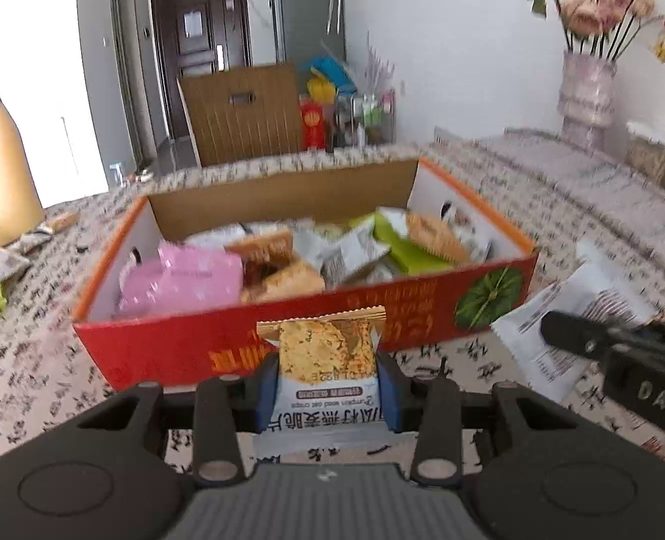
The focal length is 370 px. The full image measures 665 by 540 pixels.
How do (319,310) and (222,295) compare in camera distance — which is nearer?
(319,310)

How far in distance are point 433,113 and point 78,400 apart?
1.688 meters

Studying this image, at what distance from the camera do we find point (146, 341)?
0.694ft

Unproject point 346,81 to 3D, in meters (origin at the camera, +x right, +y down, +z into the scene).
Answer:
(0.102, -1.320, 2.390)

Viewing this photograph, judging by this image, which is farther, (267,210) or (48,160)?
(48,160)

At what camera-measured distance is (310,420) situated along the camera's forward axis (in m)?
0.124

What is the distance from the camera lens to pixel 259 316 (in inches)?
8.51

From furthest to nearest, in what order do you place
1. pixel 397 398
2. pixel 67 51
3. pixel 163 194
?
pixel 67 51 → pixel 163 194 → pixel 397 398

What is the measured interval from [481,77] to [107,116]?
107.19 inches

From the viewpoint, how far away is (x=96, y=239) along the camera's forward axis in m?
0.451

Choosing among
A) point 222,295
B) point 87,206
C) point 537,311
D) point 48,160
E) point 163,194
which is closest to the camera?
point 537,311

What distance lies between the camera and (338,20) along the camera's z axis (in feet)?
8.315

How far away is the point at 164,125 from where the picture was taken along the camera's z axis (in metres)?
4.024

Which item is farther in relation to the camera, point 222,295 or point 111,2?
point 111,2

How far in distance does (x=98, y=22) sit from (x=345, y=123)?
2.223 m

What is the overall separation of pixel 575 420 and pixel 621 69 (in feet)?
2.865

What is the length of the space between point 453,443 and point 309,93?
2811mm

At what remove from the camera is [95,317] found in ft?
0.735

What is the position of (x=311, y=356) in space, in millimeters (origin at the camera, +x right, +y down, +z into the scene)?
(-8, 32, 137)

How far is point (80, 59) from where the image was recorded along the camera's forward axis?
1.852m

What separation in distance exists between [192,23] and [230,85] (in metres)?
3.726

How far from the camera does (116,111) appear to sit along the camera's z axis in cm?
262.6

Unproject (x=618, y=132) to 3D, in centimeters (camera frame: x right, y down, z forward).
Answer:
(62.9, -30.2, 60.2)
